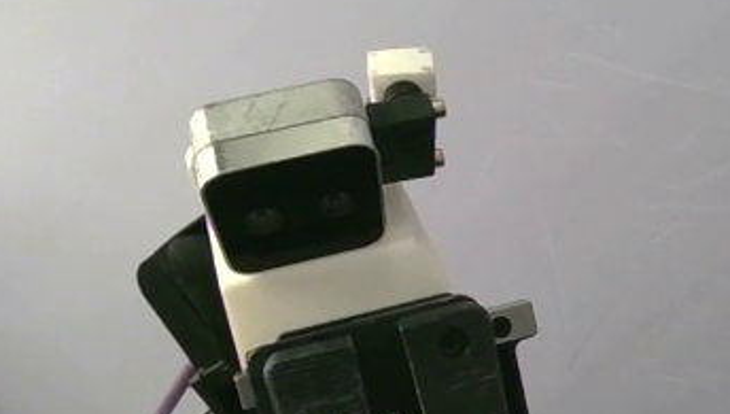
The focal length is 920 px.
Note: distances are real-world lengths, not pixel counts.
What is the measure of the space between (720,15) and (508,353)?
504 mm

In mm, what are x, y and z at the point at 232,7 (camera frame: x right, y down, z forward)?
(-92, -140, 699)

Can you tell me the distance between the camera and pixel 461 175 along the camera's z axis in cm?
69.0

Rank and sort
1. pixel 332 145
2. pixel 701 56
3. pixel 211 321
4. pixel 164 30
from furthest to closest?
1. pixel 164 30
2. pixel 701 56
3. pixel 211 321
4. pixel 332 145

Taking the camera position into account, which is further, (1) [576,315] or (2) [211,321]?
(1) [576,315]

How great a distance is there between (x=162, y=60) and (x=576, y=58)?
0.988 feet

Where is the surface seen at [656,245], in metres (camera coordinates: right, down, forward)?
(0.220, 0.028, 0.675)

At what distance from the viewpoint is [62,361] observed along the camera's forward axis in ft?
2.470

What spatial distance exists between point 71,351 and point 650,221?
1.524 ft

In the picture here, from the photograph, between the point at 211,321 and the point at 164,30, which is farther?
the point at 164,30

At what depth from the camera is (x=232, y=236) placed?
0.231 m

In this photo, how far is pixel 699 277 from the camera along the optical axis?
2.206 feet

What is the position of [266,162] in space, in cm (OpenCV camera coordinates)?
(-2.1, -0.9, 21.4)

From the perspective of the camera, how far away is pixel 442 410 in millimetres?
211

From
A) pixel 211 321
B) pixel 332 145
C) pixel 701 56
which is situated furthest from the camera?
pixel 701 56

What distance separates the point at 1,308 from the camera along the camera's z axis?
29.71 inches

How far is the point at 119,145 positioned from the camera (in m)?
0.724

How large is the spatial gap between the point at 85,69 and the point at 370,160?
1.798ft

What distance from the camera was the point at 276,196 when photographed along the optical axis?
222mm

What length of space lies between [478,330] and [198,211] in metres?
0.528

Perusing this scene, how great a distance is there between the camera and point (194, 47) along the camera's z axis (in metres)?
0.707

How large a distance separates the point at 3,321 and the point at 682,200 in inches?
21.13

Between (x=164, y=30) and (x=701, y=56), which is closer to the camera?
(x=701, y=56)
